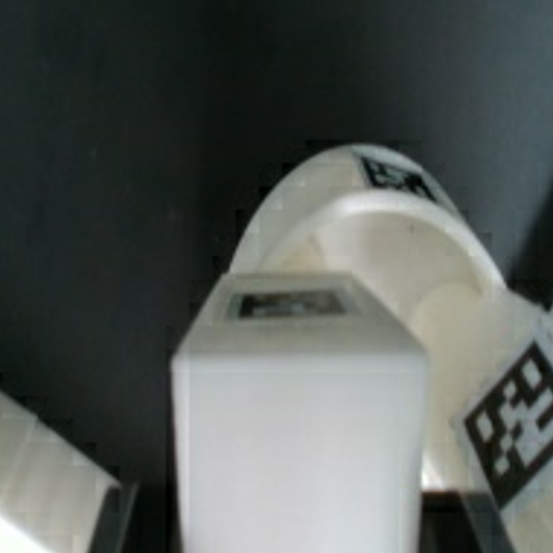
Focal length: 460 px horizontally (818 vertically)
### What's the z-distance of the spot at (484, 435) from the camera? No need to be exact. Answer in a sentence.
The spot at (484, 435) sits 11 cm from the camera.

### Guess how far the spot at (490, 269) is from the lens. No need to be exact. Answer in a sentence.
The spot at (490, 269) sits 14 cm from the camera.

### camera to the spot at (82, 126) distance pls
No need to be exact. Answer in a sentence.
In camera coordinates, the spot at (82, 126) has a depth of 15 cm.

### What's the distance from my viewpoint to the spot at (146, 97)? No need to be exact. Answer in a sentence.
The spot at (146, 97) appears at a camera distance of 15 cm.

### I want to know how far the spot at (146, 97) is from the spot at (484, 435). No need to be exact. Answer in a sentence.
The spot at (484, 435) lies at a distance from the spot at (146, 97) of about 11 cm.

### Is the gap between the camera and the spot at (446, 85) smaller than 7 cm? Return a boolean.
False

